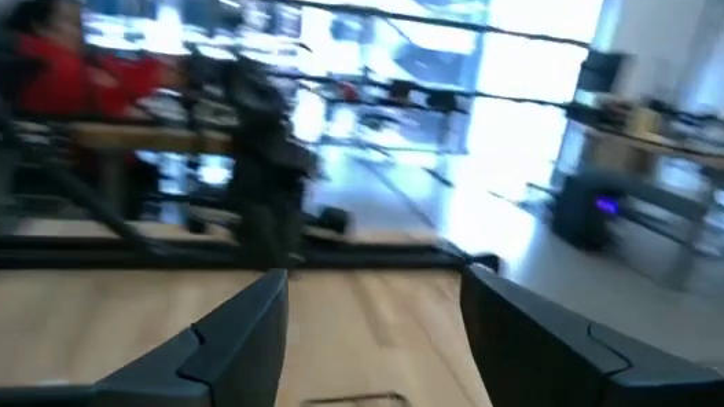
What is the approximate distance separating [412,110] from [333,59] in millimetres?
977

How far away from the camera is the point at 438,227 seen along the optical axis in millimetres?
3262

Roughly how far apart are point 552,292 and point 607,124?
182.3cm

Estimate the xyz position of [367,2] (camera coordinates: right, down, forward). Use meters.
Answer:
(0.048, -1.979, 4.431)

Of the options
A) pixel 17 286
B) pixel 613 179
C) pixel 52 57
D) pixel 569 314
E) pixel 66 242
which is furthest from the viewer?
pixel 613 179

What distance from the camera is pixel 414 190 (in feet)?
13.287

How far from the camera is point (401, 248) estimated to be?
0.789 meters

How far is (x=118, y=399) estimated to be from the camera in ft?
0.117

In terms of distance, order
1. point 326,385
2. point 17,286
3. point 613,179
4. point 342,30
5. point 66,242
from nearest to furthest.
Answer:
1. point 326,385
2. point 17,286
3. point 66,242
4. point 613,179
5. point 342,30

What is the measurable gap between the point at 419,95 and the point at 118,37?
286.2cm

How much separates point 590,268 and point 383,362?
2802 mm

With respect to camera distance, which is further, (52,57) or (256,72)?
(52,57)

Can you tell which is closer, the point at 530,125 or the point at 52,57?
the point at 52,57

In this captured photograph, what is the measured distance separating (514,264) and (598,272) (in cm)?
56.7

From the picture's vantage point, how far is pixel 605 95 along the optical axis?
12.533 feet

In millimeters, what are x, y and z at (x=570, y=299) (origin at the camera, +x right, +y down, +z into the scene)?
(1135, 521, 2461)

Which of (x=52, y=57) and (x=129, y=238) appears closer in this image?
(x=129, y=238)

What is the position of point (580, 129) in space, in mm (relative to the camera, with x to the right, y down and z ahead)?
(1848, -622, 3871)

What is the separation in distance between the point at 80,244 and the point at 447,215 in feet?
10.122

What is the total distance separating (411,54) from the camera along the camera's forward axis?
4.634 meters

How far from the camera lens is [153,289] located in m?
0.587

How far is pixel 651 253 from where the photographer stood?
3165 millimetres

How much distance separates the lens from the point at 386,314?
0.612 meters
